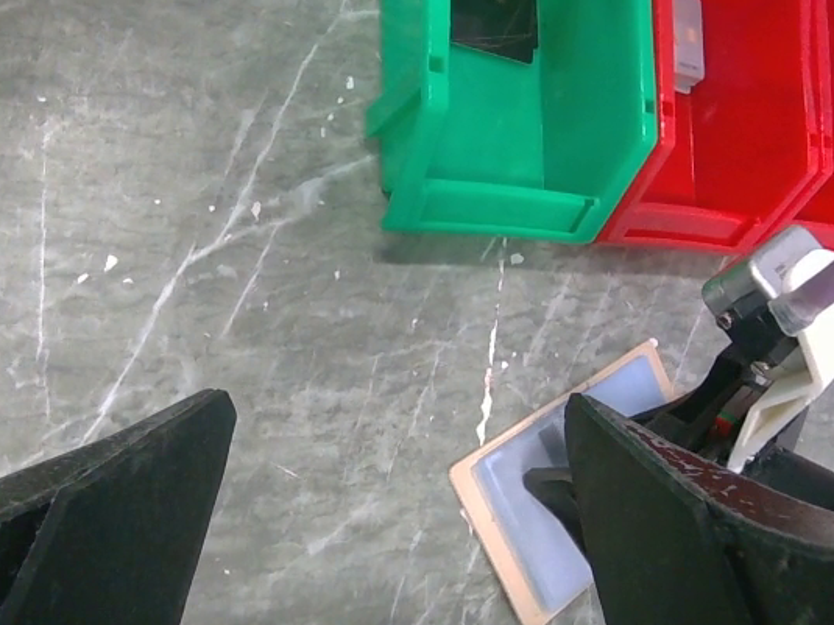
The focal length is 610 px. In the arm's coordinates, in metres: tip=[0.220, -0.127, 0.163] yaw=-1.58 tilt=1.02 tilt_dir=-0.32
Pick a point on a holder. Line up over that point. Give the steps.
Holder: at (524, 541)
Going straight down, the gripper lands at: (281, 396)
Error right in the image: about 0.137 m
Error up in the image: about -0.082 m
Image right, in the arm's axes = (cos(yaw), sin(yaw)) = (cos(-1.58), sin(-1.58)) = (-0.009, -1.000)
Image up, in the arm's axes = (-sin(yaw), cos(yaw)) = (1.000, -0.009)
Move = error right * image right + error up * image up = 0.137 * (-0.009, -1.000) + (-0.082) * (1.000, -0.009) = (-0.083, -0.136) m
Goal = tip + move = (0.220, -0.127) + (-0.083, -0.136) = (0.137, -0.263) m
Length of the move = sqrt((-0.083)^2 + (-0.136)^2) = 0.159 m
Lined up already (within 0.02 m)? 0.159 >= 0.02, so no
